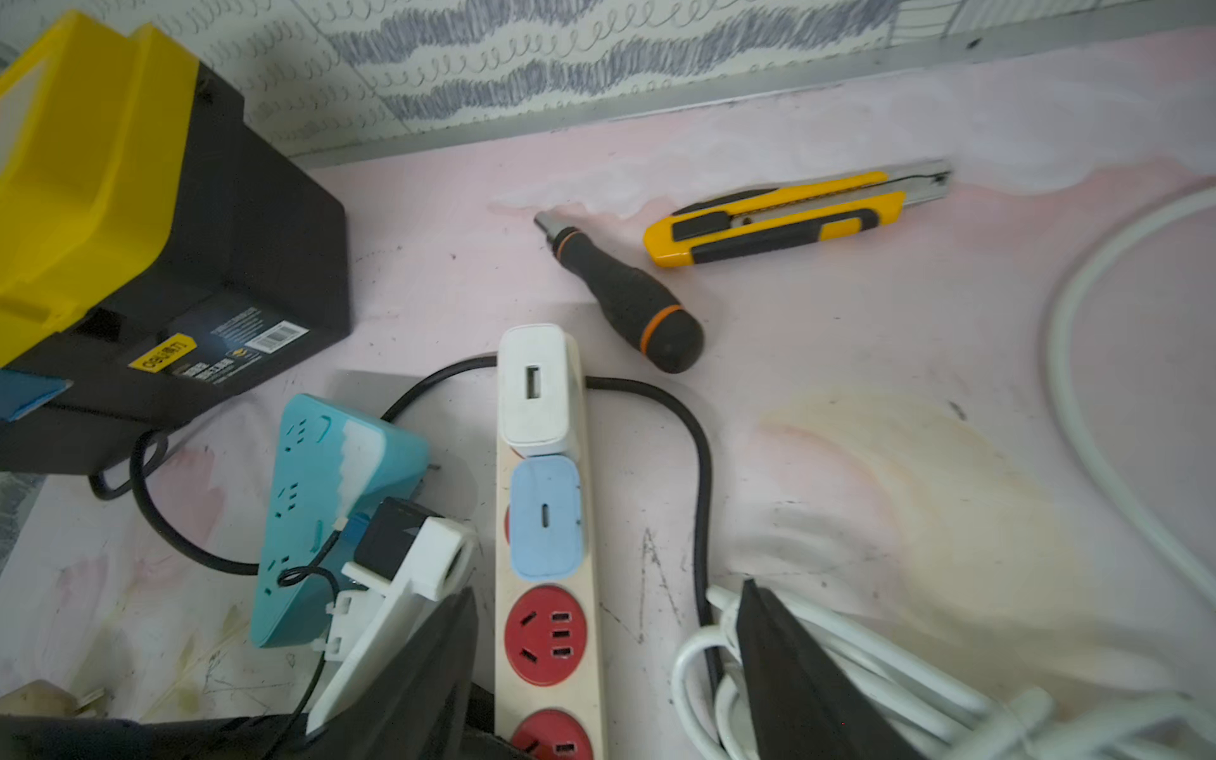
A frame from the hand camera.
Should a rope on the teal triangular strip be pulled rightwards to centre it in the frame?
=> Yes
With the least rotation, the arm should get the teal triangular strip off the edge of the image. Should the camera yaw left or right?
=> Right
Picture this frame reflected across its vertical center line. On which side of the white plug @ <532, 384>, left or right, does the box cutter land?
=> Left
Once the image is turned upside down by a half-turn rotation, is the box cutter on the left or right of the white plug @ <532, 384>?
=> Left
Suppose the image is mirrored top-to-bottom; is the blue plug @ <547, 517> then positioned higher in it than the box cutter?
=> Yes
